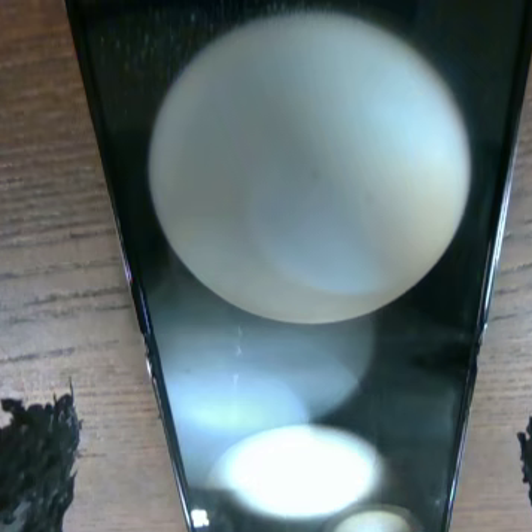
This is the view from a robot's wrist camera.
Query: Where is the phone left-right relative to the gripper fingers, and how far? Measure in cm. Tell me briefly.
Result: About 0.2 cm right, I think.
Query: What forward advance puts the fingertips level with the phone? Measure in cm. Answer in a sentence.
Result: That'd be 1.9 cm.
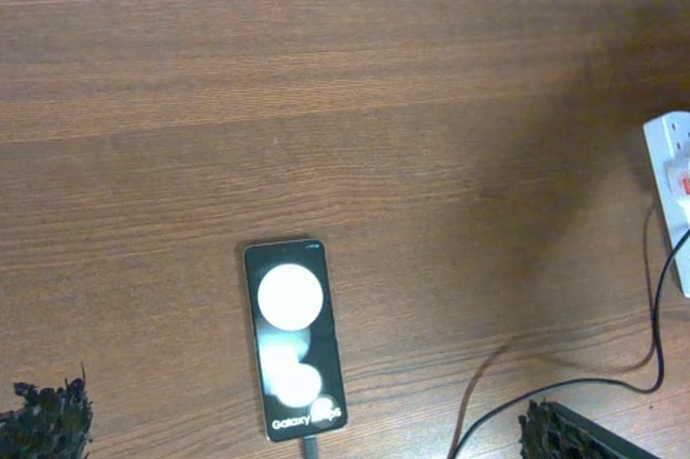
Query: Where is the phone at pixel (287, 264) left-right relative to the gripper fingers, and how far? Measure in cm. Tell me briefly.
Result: About 2.4 cm left, I think.
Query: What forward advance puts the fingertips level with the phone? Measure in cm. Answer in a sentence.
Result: That'd be 29.2 cm.
